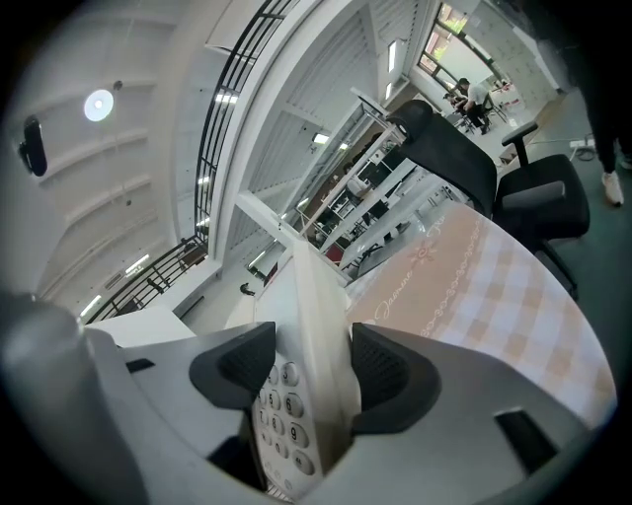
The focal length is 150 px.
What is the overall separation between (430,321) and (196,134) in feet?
20.417

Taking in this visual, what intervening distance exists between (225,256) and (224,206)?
5.587 ft

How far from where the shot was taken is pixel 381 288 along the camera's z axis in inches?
18.28

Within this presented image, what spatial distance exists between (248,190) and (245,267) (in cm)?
361.8

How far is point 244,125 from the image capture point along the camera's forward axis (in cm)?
146.1

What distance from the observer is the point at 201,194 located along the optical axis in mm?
2776

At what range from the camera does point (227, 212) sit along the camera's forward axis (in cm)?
246.9

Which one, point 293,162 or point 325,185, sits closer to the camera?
point 293,162

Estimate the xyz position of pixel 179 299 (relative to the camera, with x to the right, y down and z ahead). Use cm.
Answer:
(-331.6, 116.7, 285.4)

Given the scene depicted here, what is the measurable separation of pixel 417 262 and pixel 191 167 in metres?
6.681

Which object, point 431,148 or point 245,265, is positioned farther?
point 245,265

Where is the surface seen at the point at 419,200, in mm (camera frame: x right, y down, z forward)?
(1238, -605, 1489)

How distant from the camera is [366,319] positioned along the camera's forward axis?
0.418 meters

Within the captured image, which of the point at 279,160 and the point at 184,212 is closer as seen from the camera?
the point at 279,160

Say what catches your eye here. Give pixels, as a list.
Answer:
- telephone [296,413]

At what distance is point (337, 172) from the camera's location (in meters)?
5.466

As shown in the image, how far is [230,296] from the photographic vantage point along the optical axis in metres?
4.482

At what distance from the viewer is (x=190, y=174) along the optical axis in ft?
13.797
